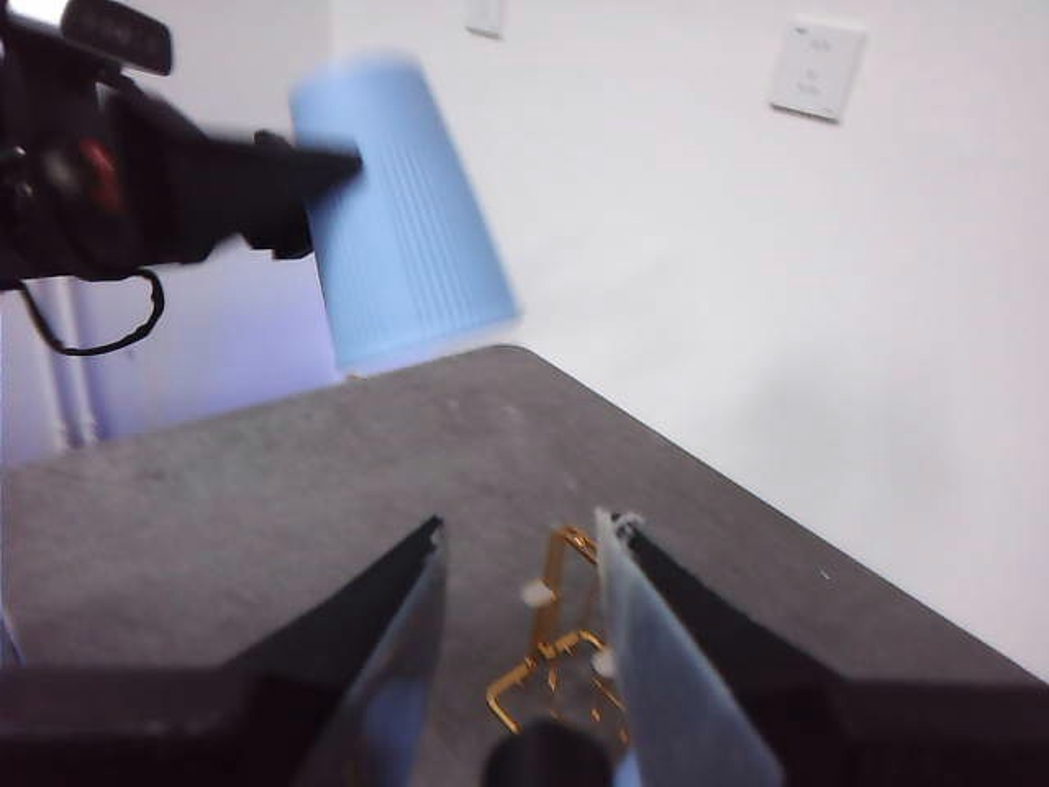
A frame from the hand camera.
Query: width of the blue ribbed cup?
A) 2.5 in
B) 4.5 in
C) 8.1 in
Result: A
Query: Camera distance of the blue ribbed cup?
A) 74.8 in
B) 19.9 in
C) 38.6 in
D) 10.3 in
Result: D
